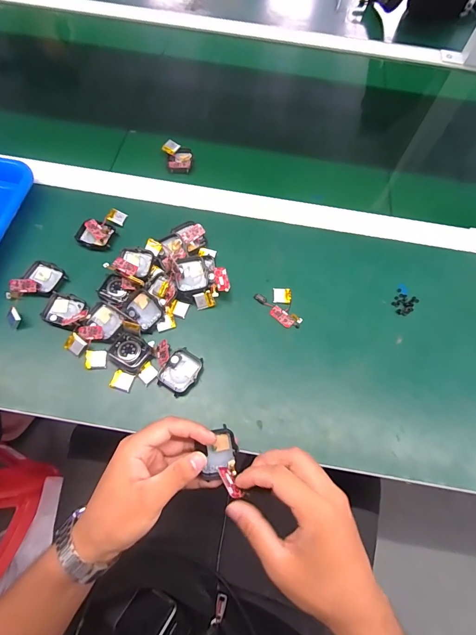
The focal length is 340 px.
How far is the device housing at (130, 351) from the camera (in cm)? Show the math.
Edge pixels: (118, 335), (151, 359)
Physical size ≈ 4.4 cm
Size in the image = sqrt((151 - 118)^2 + (359 - 335)^2) = 41 px
Depth = focal length * physical size / size in the image = 340 * 4.4 / 41 = 36.5 cm
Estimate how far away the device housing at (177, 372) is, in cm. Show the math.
Edge pixels: (193, 354), (169, 390)
Physical size ≈ 4.7 cm
Size in the image = sqrt((193 - 169)^2 + (390 - 354)^2) = 43 px
Depth = focal length * physical size / size in the image = 340 * 4.7 / 43 = 37.2 cm
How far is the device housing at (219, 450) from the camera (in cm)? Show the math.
Edge pixels: (219, 428), (219, 479)
Physical size ≈ 4.8 cm
Size in the image = 479 - 428 = 51 px
Depth = focal length * physical size / size in the image = 340 * 4.8 / 51 = 32.0 cm
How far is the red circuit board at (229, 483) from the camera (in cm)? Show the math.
Edge pixels: (221, 467), (239, 499)
Physical size ≈ 3.3 cm
Size in the image = sqrt((239 - 221)^2 + (499 - 467)^2) = 37 px
Depth = focal length * physical size / size in the image = 340 * 3.3 / 37 = 30.3 cm
